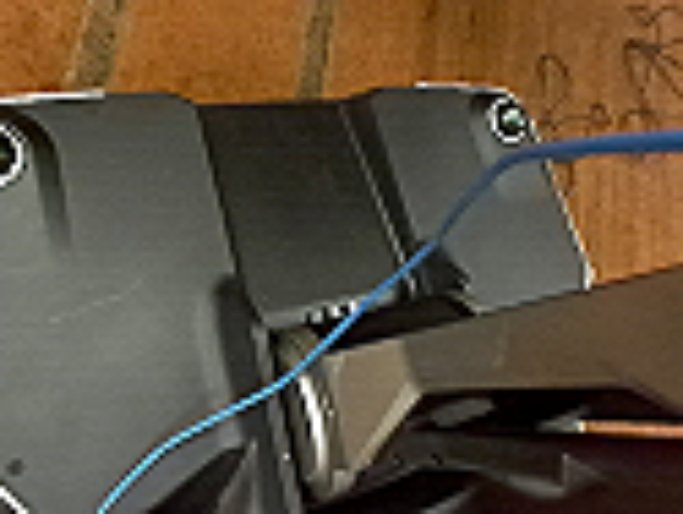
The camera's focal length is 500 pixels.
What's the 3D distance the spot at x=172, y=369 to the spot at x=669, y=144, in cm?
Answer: approx 35.1 cm
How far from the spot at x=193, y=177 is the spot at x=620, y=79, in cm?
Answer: I'd say 118.0 cm.
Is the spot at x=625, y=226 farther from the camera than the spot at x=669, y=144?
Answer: Yes
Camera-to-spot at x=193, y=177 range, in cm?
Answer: About 43.4 cm.
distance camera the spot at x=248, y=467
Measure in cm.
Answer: Roughly 10.8 cm.
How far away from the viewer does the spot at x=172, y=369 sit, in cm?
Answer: That's 38.4 cm.
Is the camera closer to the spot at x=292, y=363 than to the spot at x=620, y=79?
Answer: Yes
